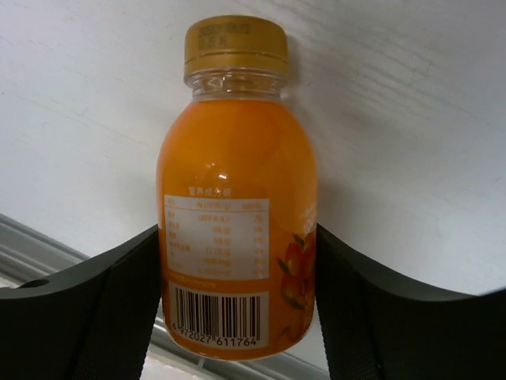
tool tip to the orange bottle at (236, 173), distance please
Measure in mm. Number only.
56
